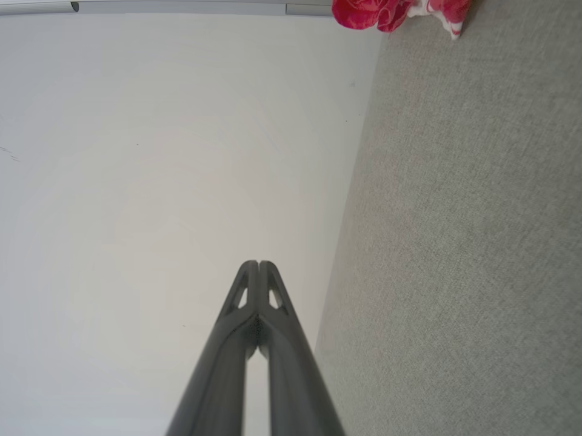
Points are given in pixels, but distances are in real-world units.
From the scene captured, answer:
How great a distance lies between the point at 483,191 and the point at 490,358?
0.088 m

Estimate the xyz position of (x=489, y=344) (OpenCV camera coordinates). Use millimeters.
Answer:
(103, 66, 164)

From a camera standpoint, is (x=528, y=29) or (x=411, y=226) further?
(x=411, y=226)

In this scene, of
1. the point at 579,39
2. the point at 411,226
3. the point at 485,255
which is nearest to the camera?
the point at 579,39

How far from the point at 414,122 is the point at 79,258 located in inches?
22.41

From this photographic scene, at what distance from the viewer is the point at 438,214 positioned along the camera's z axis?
0.674 ft

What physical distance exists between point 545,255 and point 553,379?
52 millimetres

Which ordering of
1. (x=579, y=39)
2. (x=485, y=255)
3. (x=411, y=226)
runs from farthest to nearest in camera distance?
1. (x=411, y=226)
2. (x=485, y=255)
3. (x=579, y=39)

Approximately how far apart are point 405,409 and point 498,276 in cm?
14.3

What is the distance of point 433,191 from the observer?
0.211 m

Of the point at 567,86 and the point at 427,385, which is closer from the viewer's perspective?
the point at 567,86

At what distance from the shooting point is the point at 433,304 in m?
0.208

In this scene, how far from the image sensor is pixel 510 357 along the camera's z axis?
0.498ft

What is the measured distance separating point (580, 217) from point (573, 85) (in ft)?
0.173

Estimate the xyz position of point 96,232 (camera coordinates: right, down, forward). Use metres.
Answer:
(-0.348, 0.027, 0.492)

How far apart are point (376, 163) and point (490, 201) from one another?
0.477ft

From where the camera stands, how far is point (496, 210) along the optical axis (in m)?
0.161

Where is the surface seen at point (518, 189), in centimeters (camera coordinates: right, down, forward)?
(10.6, -1.3, 14.9)

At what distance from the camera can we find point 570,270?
4.95 inches

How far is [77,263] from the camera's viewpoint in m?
0.502

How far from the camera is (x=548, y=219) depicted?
0.443 ft

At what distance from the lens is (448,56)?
0.196 metres
